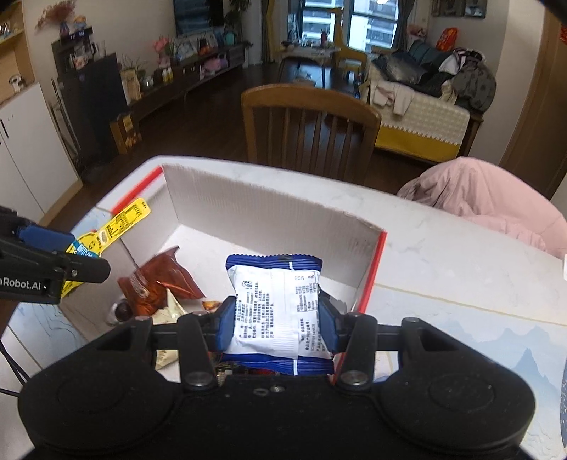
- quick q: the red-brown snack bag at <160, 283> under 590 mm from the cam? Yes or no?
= Yes.
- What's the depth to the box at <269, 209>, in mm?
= 287
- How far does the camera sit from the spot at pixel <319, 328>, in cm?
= 13.2
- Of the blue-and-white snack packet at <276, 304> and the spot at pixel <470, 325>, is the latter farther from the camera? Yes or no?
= Yes.
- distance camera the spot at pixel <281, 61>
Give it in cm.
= 274.3
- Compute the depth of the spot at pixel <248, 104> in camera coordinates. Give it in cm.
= 77.3
